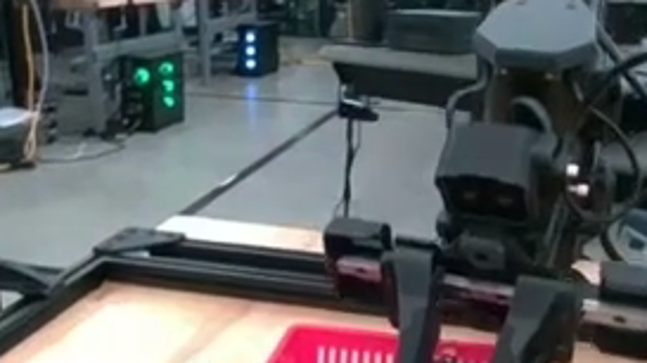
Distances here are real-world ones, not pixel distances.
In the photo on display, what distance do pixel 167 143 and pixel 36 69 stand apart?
2.828ft

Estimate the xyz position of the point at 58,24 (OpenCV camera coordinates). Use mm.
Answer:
(-1542, -900, 4693)

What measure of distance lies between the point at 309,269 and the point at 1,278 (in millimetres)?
242

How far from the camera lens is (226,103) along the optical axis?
539.7cm

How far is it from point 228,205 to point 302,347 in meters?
2.923

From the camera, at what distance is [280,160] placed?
4.076m

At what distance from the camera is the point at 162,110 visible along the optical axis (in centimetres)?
496.0

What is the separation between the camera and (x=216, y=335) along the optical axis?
569mm

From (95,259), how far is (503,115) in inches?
15.64

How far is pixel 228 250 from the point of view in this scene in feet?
2.259

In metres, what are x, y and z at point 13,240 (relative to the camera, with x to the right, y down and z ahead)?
(-1.191, 0.235, 3.020)

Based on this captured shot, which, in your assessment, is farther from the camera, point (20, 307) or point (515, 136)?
point (20, 307)

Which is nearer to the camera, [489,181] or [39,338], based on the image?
[489,181]

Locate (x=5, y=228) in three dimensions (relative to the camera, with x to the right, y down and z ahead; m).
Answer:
(-1.277, 0.198, 3.170)

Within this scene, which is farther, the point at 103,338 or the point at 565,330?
the point at 103,338

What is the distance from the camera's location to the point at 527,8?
0.422 m

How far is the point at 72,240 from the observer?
119.37 inches

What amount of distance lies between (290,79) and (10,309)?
17.097 ft

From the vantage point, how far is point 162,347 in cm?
55.2

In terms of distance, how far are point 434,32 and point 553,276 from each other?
72.7 centimetres

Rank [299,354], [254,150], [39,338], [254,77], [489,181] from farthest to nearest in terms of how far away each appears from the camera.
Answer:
[254,77] > [254,150] > [39,338] > [299,354] > [489,181]

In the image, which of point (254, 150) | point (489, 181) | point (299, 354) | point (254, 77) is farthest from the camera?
point (254, 77)

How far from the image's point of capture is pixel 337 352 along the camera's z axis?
0.458 m
